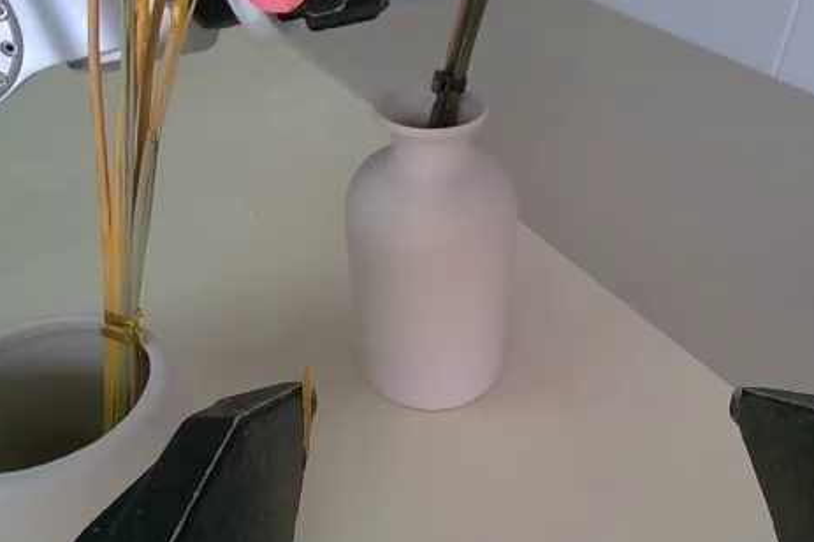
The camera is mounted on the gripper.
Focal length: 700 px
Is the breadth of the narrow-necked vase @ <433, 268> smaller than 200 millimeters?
Yes.

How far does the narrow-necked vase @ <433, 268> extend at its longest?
I'd say 141 millimeters.

